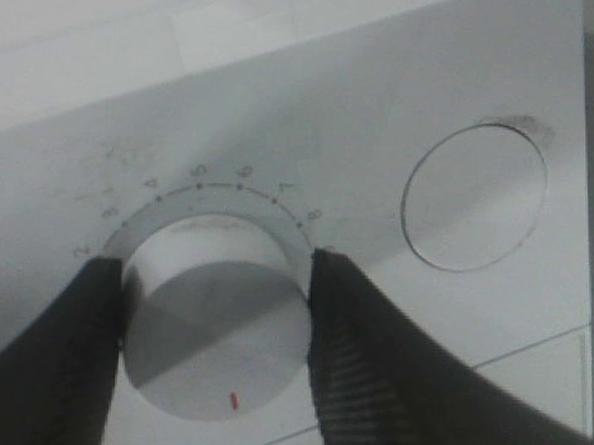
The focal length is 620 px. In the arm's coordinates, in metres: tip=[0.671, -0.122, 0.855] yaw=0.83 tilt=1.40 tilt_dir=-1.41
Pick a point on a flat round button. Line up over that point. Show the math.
Flat round button: at (474, 196)
Where the gripper would land: (214, 303)
Offset right in the image ≈ -0.008 m (as if seen from straight overhead; perspective puts the point's pixel right of the landing spot)
Offset up in the image ≈ -0.010 m (as if seen from straight overhead; perspective puts the point's pixel above the landing spot)
Image right, in the arm's axes = (cos(yaw), sin(yaw)) = (cos(0.83), sin(0.83)) = (0.675, 0.738)
Image up, in the arm's axes = (-sin(yaw), cos(yaw)) = (-0.738, 0.675)
Move = offset right * image right + offset up * image up = -0.008 * (0.675, 0.738) + (-0.010) * (-0.738, 0.675) = (0.002, -0.013) m
Goal = tip + move = (0.671, -0.122) + (0.002, -0.013) = (0.673, -0.135) m
Length of the move = sqrt(0.002^2 + (-0.013)^2) = 0.013 m
Lined up before moving (within 0.02 m)? 0.013 < 0.02, so yes
